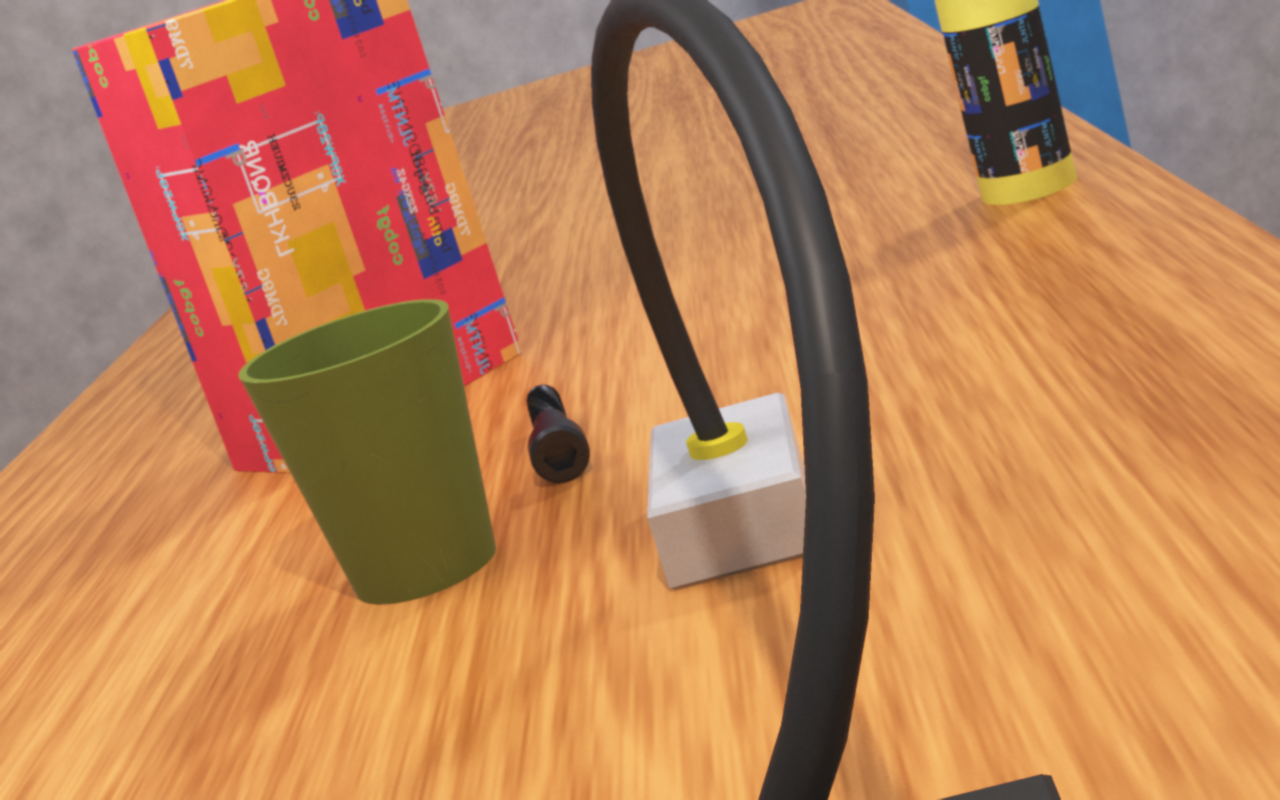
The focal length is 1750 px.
> What's the distance to the box at (x=292, y=184) from the camera position? Reply in plain English.
Depth: 82.9 cm.
> Give me the range from the camera to the spot at (x=357, y=95). Reply in plain English.
I'd estimate 85.7 cm.
> How much distance separates the camera from the cup at (x=381, y=446)? Reply in plain English.
I'd say 61.7 cm.
> Not the pixel distance, the real one: how far is the box at (x=292, y=184) from the bolt at (x=554, y=438)? Reply in plain English.
About 21.2 cm, straight-line.
> I'd like the distance from the camera to the bolt at (x=554, y=438). Reply in plain English.
About 70.9 cm.
> distance from the cup at (x=381, y=446) to the spot at (x=355, y=178)? Reply in plain English.
I get 27.3 cm.
